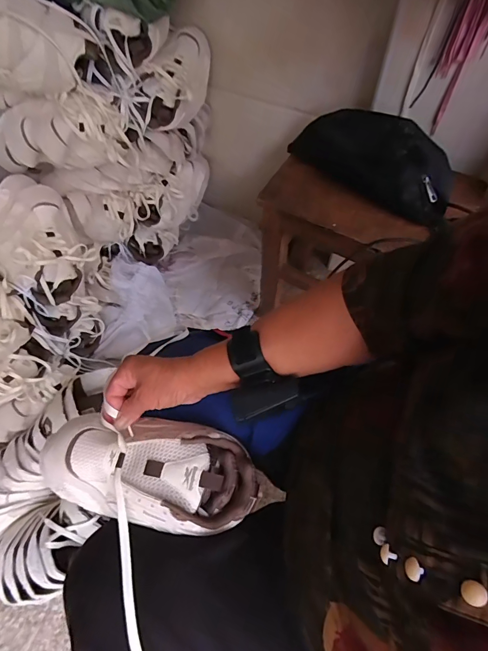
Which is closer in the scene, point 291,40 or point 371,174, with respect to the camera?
point 371,174

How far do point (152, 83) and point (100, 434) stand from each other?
0.663 m

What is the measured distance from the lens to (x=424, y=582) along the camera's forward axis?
7.60 inches

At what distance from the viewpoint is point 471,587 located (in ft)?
0.576

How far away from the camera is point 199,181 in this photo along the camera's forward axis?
92.1 centimetres

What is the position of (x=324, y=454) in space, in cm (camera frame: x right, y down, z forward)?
(7.3, 11.7, 33.2)

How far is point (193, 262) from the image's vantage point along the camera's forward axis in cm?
102.5

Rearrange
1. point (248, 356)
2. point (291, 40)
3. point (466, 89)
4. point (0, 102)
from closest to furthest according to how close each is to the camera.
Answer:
point (248, 356) < point (466, 89) < point (0, 102) < point (291, 40)

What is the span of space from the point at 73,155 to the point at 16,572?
2.516ft

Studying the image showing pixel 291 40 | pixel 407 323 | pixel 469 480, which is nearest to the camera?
pixel 469 480

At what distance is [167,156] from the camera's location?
81.1cm

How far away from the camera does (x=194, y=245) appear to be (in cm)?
107.7

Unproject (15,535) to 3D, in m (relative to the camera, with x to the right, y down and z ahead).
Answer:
(-0.419, 0.384, 0.670)

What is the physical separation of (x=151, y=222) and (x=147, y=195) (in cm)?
6.1

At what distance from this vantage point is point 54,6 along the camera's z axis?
0.585m

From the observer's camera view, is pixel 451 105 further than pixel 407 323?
Yes

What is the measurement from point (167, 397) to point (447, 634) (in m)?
0.281

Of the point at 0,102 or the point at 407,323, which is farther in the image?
the point at 0,102

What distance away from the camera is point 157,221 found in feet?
2.973

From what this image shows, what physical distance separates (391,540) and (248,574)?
0.613 ft

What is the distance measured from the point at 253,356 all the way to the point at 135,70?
2.073ft

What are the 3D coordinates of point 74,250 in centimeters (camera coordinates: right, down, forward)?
(-33.2, -14.6, 71.7)

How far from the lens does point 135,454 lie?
392mm
